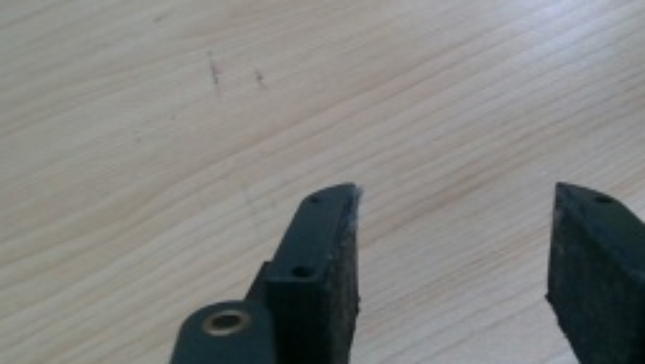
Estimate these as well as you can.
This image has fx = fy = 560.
- How far back from the lens is the point at column 599, row 342, in cm? Return JSON.
- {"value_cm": 8.0}
- So how far away from us is the point at column 477, row 42 in this picture, in cm? Return JSON.
- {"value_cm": 24.8}
- In this picture, how far from the camera is the point at column 11, row 214, in cm? Return JSON.
- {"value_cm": 26.9}
- Tell me the distance between the camera and the point at column 579, row 324. Use cm. Return JSON.
- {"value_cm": 8.9}
- How far off is the point at column 382, row 293 from whoever took this picture, in cm? Return JSON.
- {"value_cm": 18.5}
- Where along the depth axis is the point at column 18, row 181, counting from the camera, in cm? Return JSON.
- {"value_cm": 28.3}
- does the point at column 167, row 165 sit further than 20 cm away from the lens
Return JSON.
- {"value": true}
